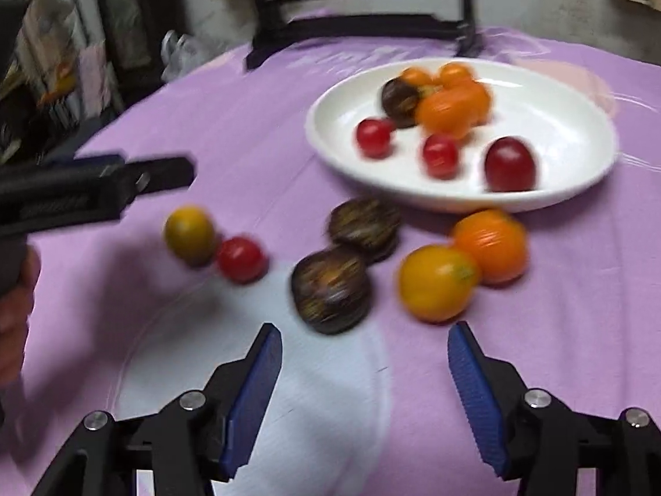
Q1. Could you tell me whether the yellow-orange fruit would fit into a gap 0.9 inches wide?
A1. no

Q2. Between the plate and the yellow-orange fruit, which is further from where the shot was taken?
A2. plate

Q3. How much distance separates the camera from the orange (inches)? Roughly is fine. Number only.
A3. 7

